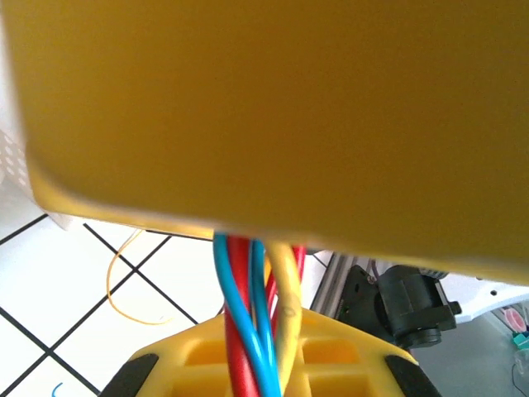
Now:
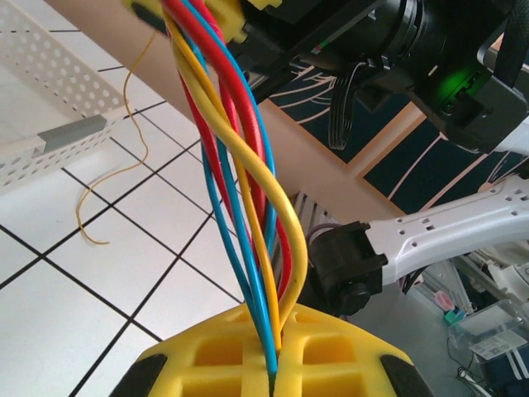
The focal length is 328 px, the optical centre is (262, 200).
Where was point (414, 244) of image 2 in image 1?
[493, 292]
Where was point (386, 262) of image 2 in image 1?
[459, 311]
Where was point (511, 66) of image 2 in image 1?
moved
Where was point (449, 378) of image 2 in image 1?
out of view
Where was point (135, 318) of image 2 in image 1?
hidden
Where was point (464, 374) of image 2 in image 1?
out of view
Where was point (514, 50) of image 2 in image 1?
moved
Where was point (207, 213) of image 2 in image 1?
hidden
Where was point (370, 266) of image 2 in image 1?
[442, 311]
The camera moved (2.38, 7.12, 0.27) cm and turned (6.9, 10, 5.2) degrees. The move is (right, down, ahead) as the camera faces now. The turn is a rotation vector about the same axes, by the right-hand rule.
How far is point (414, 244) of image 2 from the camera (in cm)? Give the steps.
Same point in image 1: (493, 292)
Lens distortion: small
Without the rotation = (493, 292) rotated by (-6.9, -10, -5.2) degrees = (431, 307)
Disparity in y = 307 - 244 = 63 px
Pixels from centre = 307 - 200 = 107 px
Depth = (focal length * move down - pixels from centre * move ahead) / disparity = (328 * 7.12 - 107 * 0.27) / 63 = (2335.36 - 28.89) / 63 = 2306.47 / 63 = 36.6 cm
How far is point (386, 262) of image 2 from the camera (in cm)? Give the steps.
Same point in image 1: (459, 311)
Lens distortion: small
Without the rotation = (459, 311) rotated by (-6.9, -10, -5.2) degrees = (405, 330)
Disparity in y = 330 - 262 = 68 px
Pixels from centre = 330 - 200 = 130 px
Depth = (focal length * move down - pixels from centre * move ahead) / disparity = (328 * 7.12 - 130 * 0.27) / 68 = (2335.36 - 35.1) / 68 = 2300.26 / 68 = 33.8 cm
